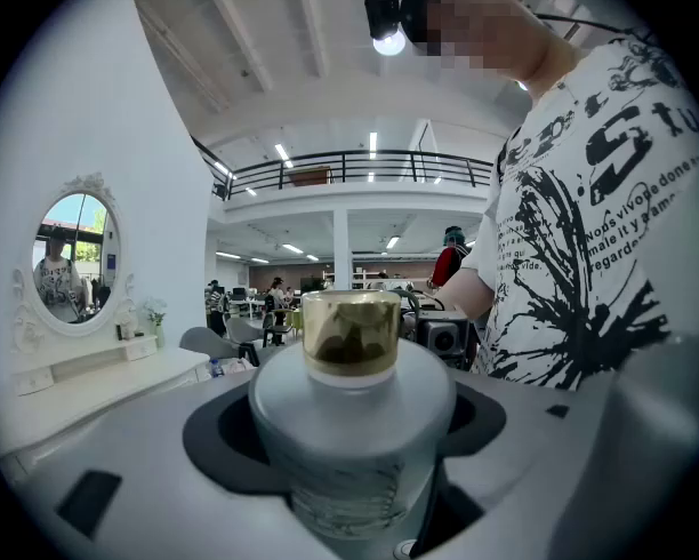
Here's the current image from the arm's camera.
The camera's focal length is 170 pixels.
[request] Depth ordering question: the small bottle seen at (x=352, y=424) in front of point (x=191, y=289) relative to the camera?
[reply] yes
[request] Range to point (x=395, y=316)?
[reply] 0.07 metres
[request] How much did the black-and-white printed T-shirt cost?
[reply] The photo can't show what the T-shirt cost.
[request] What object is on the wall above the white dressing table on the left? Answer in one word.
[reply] Mirror
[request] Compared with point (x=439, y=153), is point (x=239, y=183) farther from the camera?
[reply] yes
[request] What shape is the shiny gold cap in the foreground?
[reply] A short cylinder
